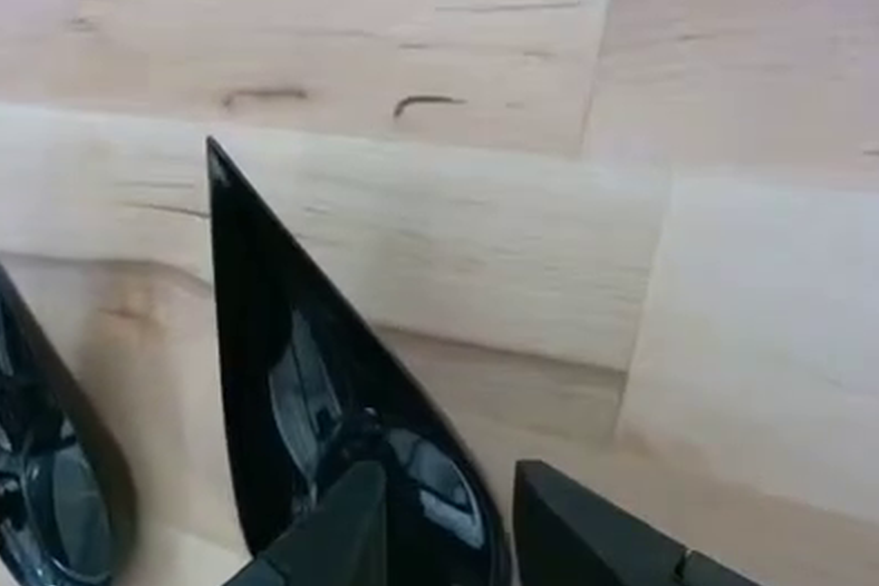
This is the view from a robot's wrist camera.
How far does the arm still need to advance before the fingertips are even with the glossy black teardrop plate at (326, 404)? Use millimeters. 14 mm
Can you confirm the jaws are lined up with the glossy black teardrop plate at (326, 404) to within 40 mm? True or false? True
